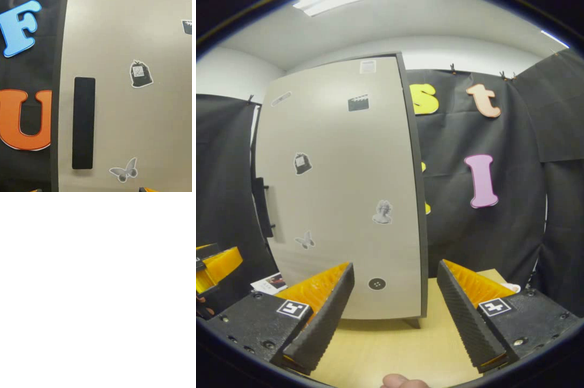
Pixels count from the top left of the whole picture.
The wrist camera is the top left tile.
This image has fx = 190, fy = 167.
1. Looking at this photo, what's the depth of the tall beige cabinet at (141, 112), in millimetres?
171 mm
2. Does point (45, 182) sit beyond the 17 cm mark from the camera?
yes
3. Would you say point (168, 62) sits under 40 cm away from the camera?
yes
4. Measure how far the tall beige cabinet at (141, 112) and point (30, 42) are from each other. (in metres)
0.357 m
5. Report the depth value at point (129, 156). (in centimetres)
16.8 cm
